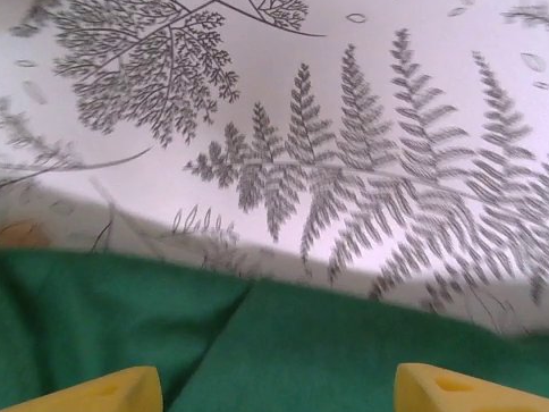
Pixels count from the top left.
Prompt: distance from camera to the green t-shirt at [277, 381]?
Response: around 0.139 m

Prompt: Not the pixel distance, the real one: how far is point [440, 52] from the green t-shirt at [277, 381]?
Response: around 0.127 m

Prompt: Can you tell how far point [127, 260] is from the camera?
Response: around 0.145 m

